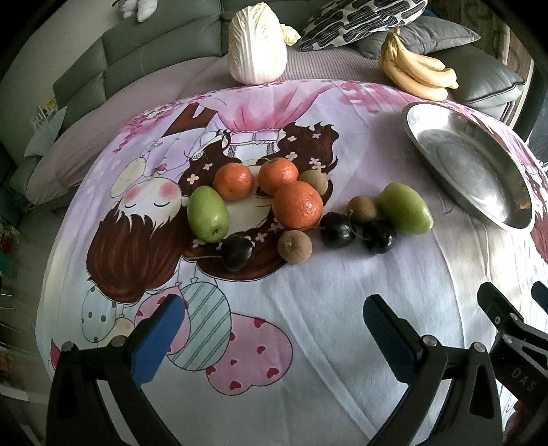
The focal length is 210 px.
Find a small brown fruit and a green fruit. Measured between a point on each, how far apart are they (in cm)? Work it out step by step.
Small brown fruit: at (294, 243), depth: about 15.5 cm
Green fruit: at (206, 209), depth: about 17.0 cm
Difference across the image: about 7.7 cm
Depth difference = 17.0 - 15.5 = 1.5 cm
Distance = sqrt(difference across the image^2 + depth difference^2) = sqrt(7.7^2 + 1.5^2) = 7.8 cm
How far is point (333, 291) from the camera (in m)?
0.151
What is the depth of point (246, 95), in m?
0.304
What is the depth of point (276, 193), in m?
0.167
